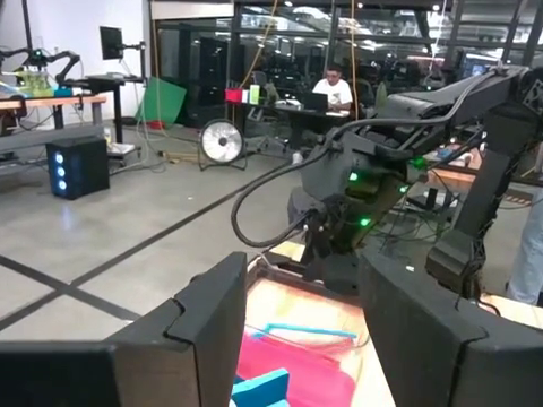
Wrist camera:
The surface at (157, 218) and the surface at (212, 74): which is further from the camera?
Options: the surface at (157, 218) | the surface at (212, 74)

the surface at (212, 74)

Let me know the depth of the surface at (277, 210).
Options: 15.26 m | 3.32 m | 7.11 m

3.32 m

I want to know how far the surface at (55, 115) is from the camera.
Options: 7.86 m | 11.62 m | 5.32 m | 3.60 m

3.60 m

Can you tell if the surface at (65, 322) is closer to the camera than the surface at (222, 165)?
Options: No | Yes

Yes

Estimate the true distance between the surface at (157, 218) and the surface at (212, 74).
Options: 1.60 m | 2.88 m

2.88 m

